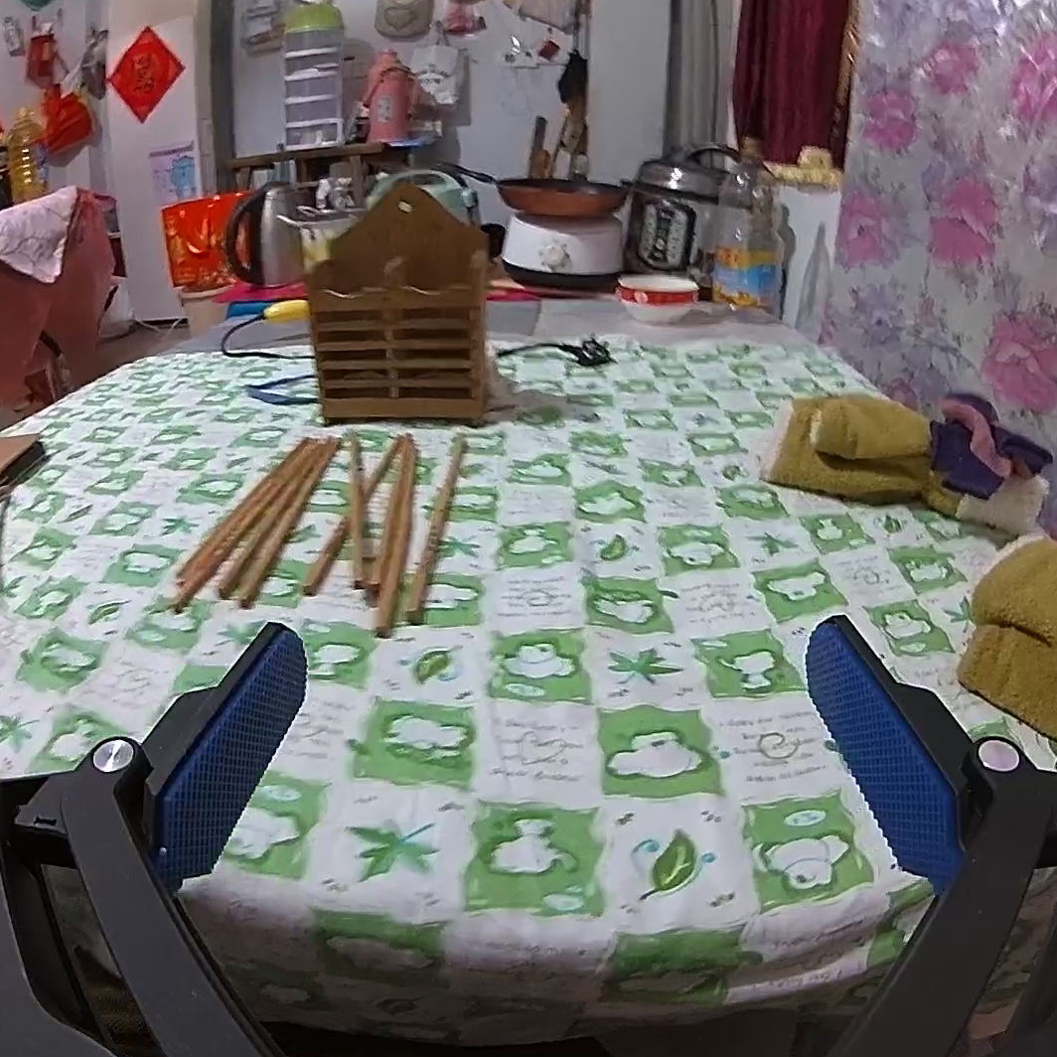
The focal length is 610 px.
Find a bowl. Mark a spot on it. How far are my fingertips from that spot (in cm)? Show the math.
Where the fingertips would meet: pixel (564, 620), depth ~ 12.9 cm
Bowl: pixel (654, 298), depth ~ 86.7 cm
Ahead = object depth - fingertip depth = 86.7 - 12.9 = 73.8 cm
Right of the fingertips ~ 13.7 cm
Down from the fingertips ~ -26.0 cm
Total distance = sqrt(ahead**2 + right**2 + down**2) = sqrt(73.8**2 + 13.7**2 + (-26.0)**2) = 79.4 cm
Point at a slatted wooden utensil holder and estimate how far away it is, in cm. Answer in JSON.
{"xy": [399, 289], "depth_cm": 46.1}
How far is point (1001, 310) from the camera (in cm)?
47.2
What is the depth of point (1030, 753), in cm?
18.0
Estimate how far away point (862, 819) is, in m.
0.173
